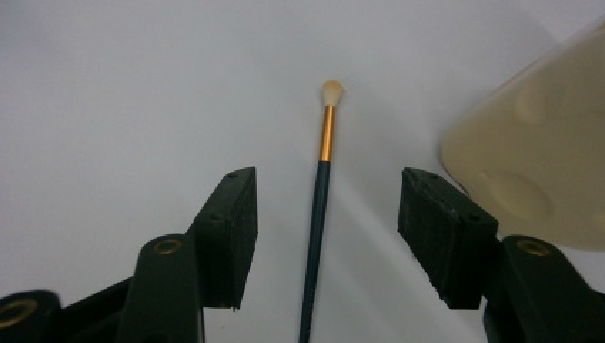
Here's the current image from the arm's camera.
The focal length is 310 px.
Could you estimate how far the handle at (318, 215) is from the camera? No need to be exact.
Approximately 17 cm.
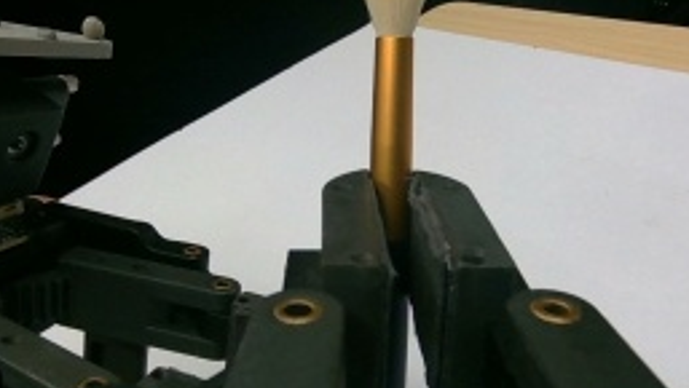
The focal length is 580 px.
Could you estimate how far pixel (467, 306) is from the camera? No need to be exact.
Approximately 7 cm.
